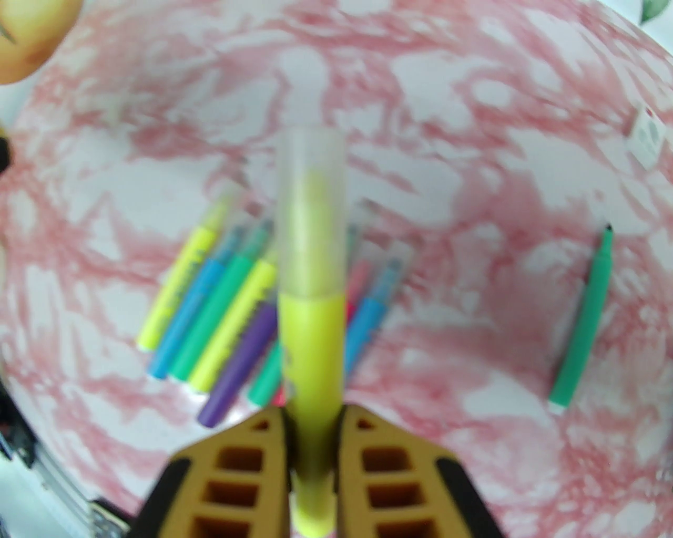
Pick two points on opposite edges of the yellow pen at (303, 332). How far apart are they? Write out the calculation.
Physical size ≈ 1.4 cm
Opposite edges: (279, 333), (344, 332)
Size in pixels = √((344 - 279)² + (333 - 332)²) = 65 px
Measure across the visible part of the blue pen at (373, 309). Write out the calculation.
Physical size ≈ 1.4 cm
Opposite edges: (361, 303), (384, 315)
Size in pixels = √((384 - 361)² + (315 - 303)²) = 26 px
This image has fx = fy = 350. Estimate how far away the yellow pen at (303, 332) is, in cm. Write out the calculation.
Depth = focal length × physical size / size in pixels = 350 × 1.4 / 65 = 7.5 cm
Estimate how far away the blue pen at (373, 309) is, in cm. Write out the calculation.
Depth = focal length × physical size / size in pixels = 350 × 1.4 / 26 = 18.8 cm
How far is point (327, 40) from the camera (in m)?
0.237
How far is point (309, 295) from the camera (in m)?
0.073
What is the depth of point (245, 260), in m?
0.206
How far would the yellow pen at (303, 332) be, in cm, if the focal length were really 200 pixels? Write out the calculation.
Depth = focal length × physical size / size in pixels = 200 × 1.4 / 65 = 4.3 cm
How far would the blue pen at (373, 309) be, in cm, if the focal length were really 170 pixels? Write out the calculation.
Depth = focal length × physical size / size in pixels = 170 × 1.4 / 26 = 9.2 cm
